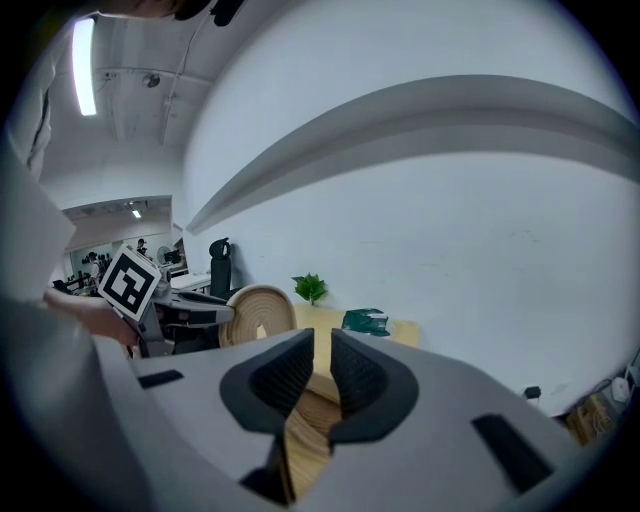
Comparing the spot at pixel column 205, row 228 with the lid @ column 258, row 315, the nearer to the camera is the lid @ column 258, row 315.
The additional distance from the camera to the spot at pixel column 448, row 319, beyond the spot at pixel column 205, row 311, is twenty-four centimetres.
The camera sees the spot at pixel column 414, row 156 at a depth of forty centimetres.
Along the camera's viewing axis, the spot at pixel column 243, row 227 is one hundred eight centimetres out.
The distance separating the spot at pixel column 205, row 228 and the lid @ column 258, row 315 is roughly two hundred fourteen centimetres.
From the lens, the spot at pixel column 404, row 205 is about forty-six centimetres away.
